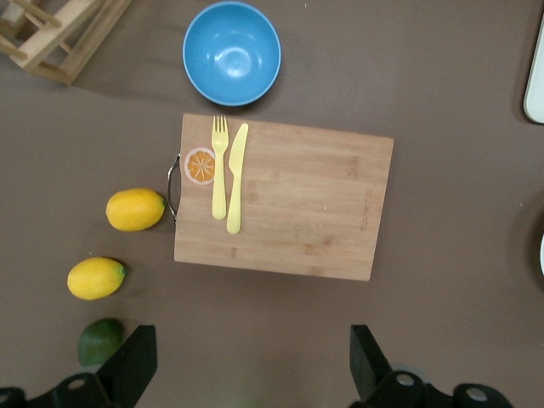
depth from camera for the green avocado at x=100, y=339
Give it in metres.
It's about 0.529 m away.
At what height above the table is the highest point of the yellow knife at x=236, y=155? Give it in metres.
It reaches 0.015 m.
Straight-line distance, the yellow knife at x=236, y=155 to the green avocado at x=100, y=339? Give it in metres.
I get 0.369 m.
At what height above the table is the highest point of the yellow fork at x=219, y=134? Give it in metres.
It reaches 0.018 m.
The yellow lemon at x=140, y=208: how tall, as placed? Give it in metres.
It stands 0.053 m high.
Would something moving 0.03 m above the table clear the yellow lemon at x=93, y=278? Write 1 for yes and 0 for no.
0
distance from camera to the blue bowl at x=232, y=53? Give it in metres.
About 0.488 m from the camera.
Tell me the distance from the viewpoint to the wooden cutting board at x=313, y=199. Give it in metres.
Its depth is about 0.529 m.
